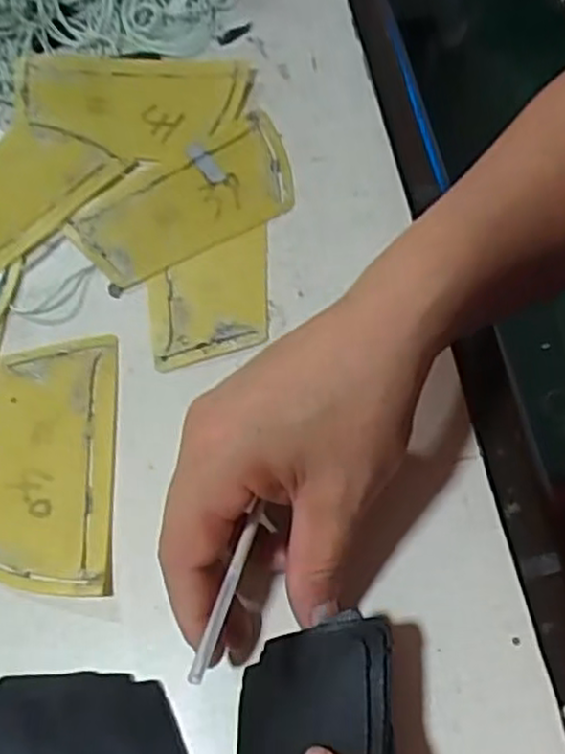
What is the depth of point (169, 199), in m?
0.37
